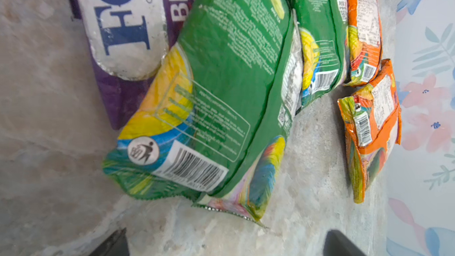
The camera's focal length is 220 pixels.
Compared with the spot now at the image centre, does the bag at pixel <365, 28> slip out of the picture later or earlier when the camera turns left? Earlier.
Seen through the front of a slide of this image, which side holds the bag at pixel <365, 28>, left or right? Right.
